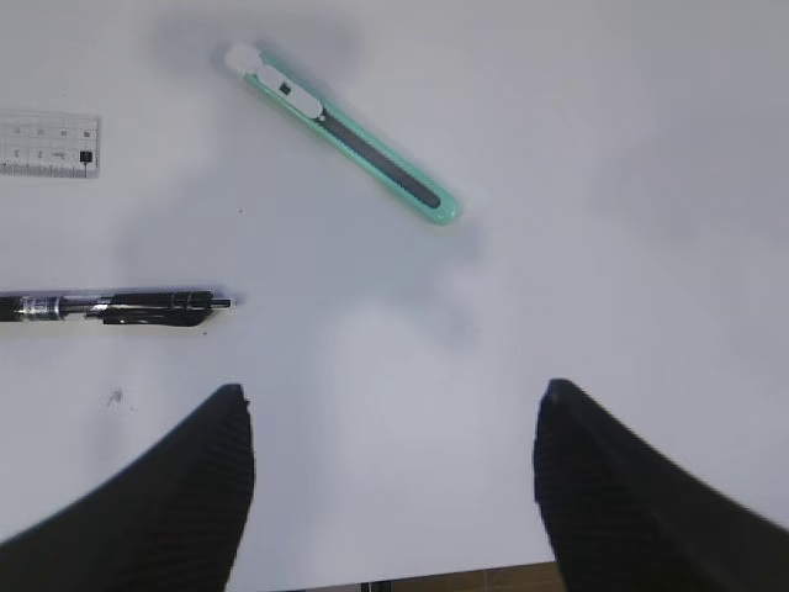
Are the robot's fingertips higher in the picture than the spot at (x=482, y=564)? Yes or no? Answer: Yes.
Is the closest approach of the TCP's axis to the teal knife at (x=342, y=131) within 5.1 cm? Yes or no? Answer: Yes.
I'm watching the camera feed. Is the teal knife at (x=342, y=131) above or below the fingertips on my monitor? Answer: Above.
